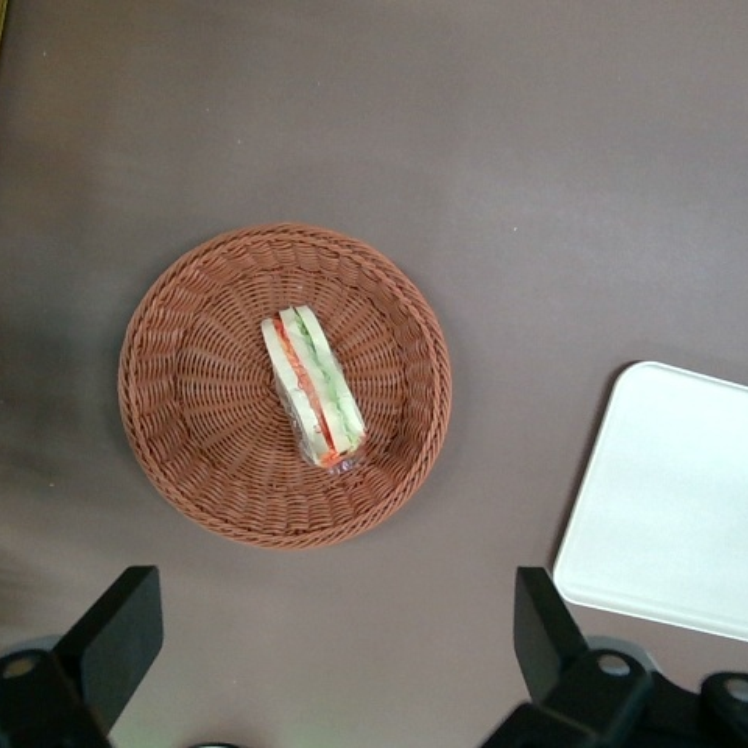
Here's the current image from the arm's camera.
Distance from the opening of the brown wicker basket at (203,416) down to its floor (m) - 0.048 m
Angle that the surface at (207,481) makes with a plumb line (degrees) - 38 degrees
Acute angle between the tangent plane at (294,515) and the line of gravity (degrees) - 42 degrees
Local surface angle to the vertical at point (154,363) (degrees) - 33 degrees
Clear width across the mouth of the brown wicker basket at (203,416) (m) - 0.267 m
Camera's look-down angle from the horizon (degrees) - 81 degrees
